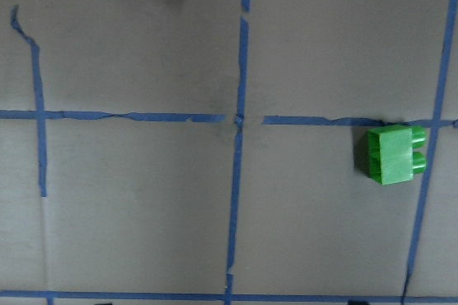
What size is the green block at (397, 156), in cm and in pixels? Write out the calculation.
Real size ≈ 6.7 cm
Edge pixels: (396, 124), (398, 182)
Apparent size = √((398 − 396)² + (182 − 124)²) = 58 px
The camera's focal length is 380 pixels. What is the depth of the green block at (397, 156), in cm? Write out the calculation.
Distance = focal length × real size / apparent size = 380 × 6.7 / 58 = 43.9 cm
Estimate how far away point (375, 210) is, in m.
0.48
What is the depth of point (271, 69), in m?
0.44
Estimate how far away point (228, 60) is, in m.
0.44
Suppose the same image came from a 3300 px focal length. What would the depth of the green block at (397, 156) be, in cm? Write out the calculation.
Distance = focal length × real size / apparent size = 3300 × 6.7 / 58 = 381.2 cm
